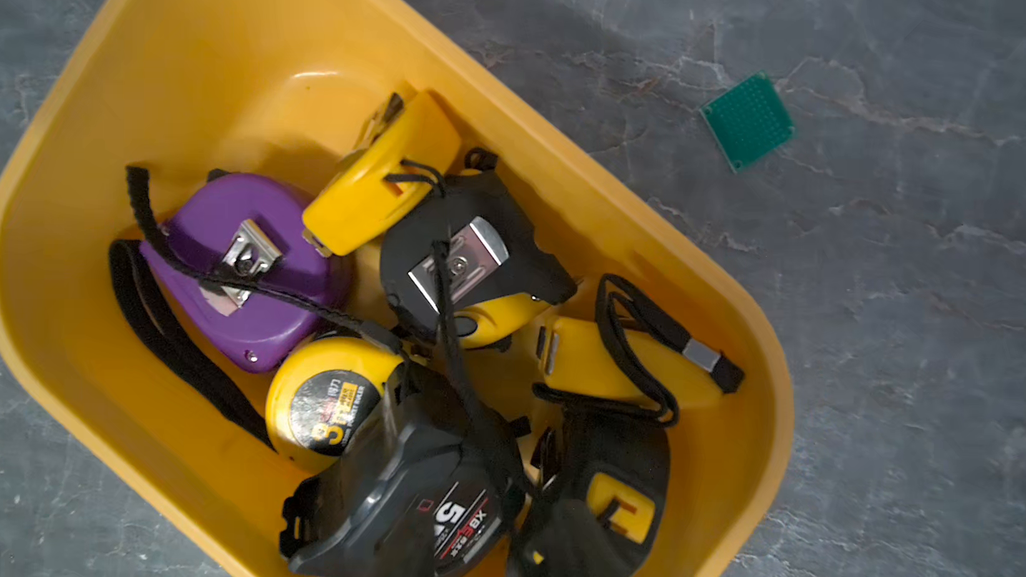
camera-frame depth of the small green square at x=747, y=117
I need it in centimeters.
18.1

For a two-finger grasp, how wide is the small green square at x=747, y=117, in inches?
1.2

